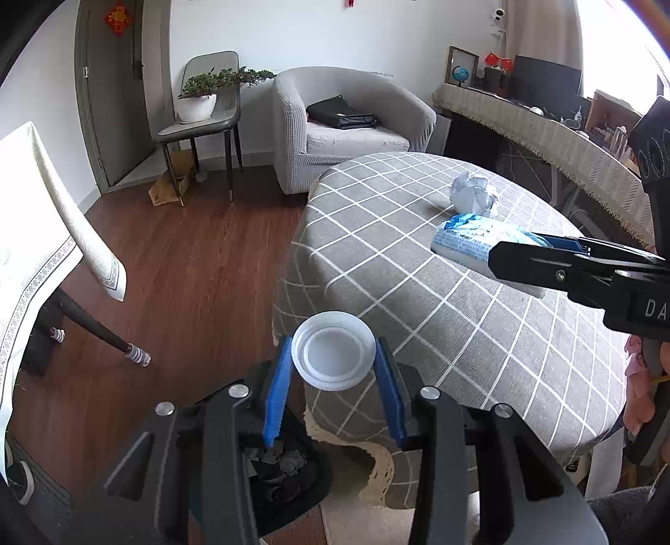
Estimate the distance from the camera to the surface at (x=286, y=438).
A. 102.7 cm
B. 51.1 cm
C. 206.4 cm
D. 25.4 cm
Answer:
B. 51.1 cm
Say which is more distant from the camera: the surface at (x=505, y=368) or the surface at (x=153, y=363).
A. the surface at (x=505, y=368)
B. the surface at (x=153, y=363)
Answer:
B. the surface at (x=153, y=363)
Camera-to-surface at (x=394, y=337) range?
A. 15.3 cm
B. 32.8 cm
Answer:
A. 15.3 cm
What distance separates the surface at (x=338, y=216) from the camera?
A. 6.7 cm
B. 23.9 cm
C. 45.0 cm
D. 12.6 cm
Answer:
B. 23.9 cm
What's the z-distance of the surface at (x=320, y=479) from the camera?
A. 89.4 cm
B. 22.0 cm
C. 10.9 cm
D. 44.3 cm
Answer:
D. 44.3 cm
